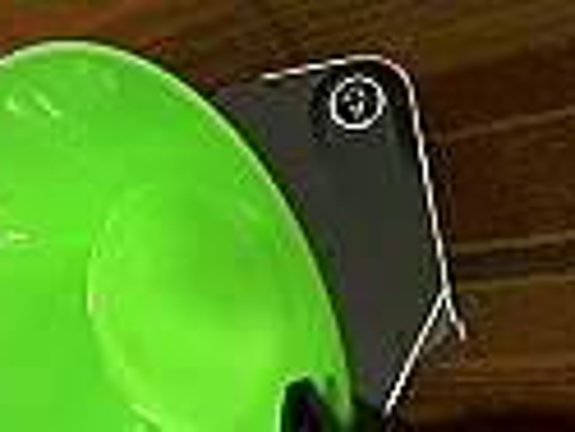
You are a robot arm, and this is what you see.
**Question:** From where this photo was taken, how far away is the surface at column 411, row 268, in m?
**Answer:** 0.437

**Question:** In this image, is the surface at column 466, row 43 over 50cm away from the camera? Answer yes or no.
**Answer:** Yes.

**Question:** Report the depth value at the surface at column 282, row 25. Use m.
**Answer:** 0.722

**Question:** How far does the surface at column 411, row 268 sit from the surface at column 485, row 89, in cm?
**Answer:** 37.5

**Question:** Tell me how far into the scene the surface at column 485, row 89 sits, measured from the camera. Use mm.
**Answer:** 659

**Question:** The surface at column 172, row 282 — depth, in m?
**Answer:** 0.161

